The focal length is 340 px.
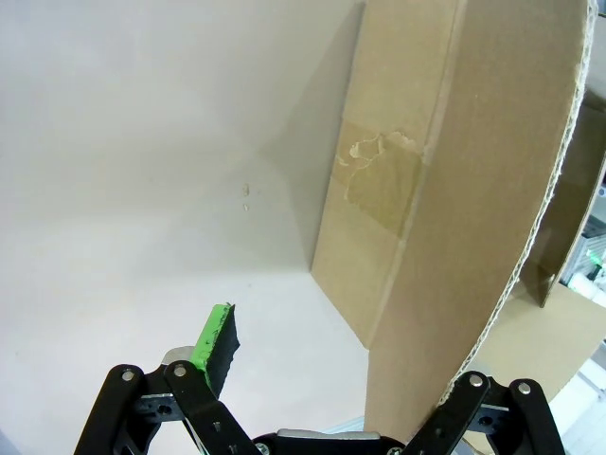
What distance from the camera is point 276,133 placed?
0.25 m

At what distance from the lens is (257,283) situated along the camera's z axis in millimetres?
308

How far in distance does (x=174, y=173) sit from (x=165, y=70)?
0.239ft

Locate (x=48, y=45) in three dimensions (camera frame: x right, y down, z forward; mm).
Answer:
(-158, -116, 148)

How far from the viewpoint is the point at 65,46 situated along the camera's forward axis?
0.506ft

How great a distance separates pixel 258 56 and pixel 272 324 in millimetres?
250

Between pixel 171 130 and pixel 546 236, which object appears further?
pixel 546 236

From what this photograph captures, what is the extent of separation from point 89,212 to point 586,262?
2044 millimetres

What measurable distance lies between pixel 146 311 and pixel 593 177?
44.4 centimetres

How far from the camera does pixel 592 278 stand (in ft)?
5.03

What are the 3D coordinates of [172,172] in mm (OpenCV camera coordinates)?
(-92, -42, 228)

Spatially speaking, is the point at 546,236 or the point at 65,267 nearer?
the point at 65,267

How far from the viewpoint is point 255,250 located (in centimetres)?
29.0

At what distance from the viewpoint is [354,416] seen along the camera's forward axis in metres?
0.55

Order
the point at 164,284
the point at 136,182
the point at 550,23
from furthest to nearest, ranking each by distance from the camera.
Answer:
the point at 164,284
the point at 136,182
the point at 550,23

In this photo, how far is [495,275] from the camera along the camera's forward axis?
91 mm

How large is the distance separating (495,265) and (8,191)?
0.917 ft

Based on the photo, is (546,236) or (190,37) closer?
(190,37)

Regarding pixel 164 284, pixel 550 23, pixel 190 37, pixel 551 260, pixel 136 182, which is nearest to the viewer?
pixel 550 23

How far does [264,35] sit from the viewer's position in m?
0.21

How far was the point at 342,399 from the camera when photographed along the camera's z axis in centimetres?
49.1

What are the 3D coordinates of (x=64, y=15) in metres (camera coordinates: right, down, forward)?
(-0.147, -0.134, 0.143)

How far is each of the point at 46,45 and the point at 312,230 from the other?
0.848 feet
